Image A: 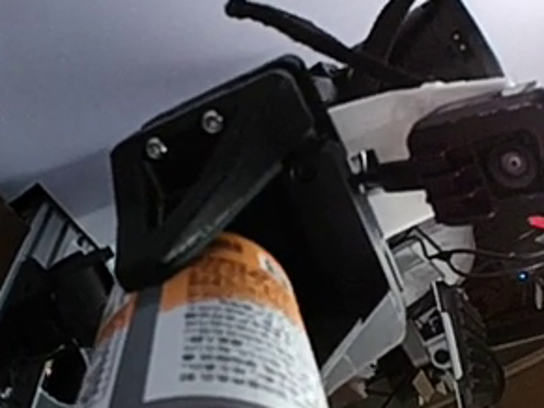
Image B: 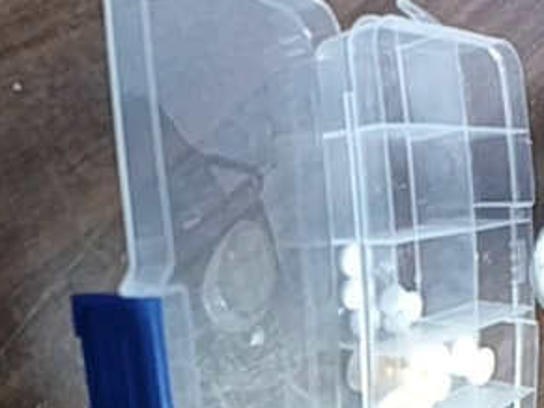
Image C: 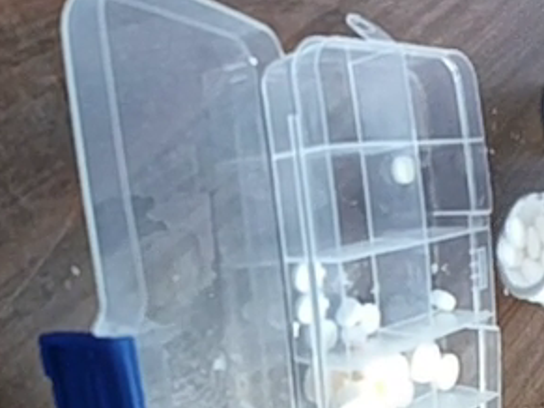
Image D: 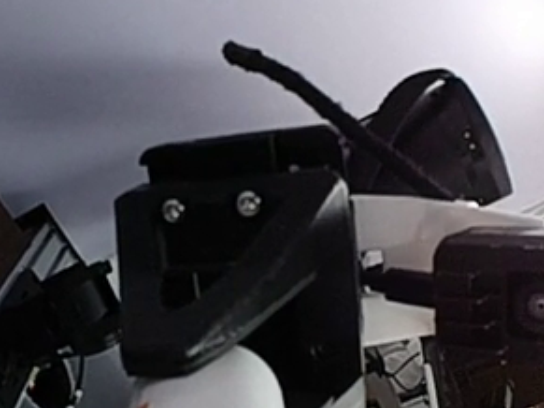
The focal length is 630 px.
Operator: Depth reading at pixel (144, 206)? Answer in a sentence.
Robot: In camera coordinates, pixel (144, 206) has a depth of 17.1 cm.
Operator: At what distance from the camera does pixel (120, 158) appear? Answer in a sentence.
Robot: In camera coordinates, pixel (120, 158) has a depth of 77.3 cm.
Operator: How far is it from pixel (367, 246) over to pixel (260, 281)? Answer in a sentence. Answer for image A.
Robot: The Euclidean distance from pixel (367, 246) to pixel (260, 281) measures 6.2 cm.
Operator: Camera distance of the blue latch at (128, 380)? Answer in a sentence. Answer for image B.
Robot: Looking through the camera, the blue latch at (128, 380) is about 8.1 cm away.
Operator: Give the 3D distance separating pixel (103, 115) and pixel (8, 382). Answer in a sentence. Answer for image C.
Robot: The estimated distance from pixel (8, 382) to pixel (103, 115) is 5.9 cm.
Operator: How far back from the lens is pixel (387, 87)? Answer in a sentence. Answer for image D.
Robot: Along the camera's viewing axis, pixel (387, 87) is 73.9 cm out.
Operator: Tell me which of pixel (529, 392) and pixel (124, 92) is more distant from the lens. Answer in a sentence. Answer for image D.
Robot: Of pixel (529, 392) and pixel (124, 92), the one farther from the camera is pixel (529, 392).
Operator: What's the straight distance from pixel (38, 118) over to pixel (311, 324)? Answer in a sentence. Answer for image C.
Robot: The 3D distance between pixel (38, 118) and pixel (311, 324) comes to 7.4 cm.
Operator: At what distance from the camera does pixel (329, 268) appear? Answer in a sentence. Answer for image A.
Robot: Pixel (329, 268) is at a depth of 19.4 cm.
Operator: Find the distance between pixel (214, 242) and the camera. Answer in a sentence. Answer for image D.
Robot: The distance between the camera and pixel (214, 242) comes out to 16.8 cm.
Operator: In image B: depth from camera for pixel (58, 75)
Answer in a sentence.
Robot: The camera sees pixel (58, 75) at a depth of 11.1 cm.
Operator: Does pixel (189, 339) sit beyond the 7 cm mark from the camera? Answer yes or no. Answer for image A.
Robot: Yes
